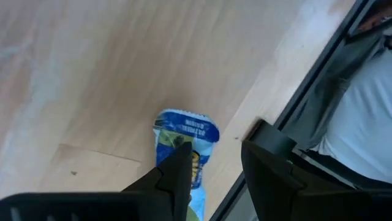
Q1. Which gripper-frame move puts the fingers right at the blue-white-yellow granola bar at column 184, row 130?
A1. Left: 1.7 centimeters, up: 1.1 centimeters and back: 0.2 centimeters

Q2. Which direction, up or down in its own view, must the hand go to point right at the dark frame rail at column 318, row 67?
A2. Up

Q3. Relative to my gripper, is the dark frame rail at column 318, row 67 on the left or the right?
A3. Right

